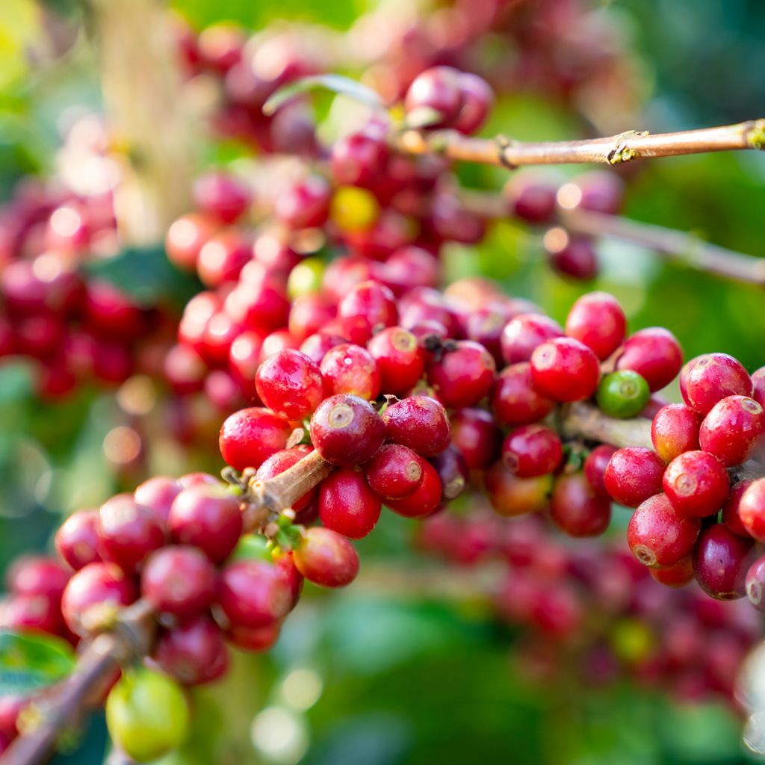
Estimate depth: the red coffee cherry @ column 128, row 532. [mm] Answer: Somewhere near 238 mm.
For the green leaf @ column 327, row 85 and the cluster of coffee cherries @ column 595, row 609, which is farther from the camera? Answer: The more distant is the cluster of coffee cherries.
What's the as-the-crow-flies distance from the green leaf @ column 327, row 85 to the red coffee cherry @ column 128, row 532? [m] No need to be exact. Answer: approx 0.12 m
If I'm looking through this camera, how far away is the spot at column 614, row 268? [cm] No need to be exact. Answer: The spot at column 614, row 268 sits about 47 cm away.
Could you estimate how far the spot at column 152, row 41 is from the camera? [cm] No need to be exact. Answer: It's about 38 cm away.
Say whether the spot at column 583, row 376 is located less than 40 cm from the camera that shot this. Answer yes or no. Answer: yes
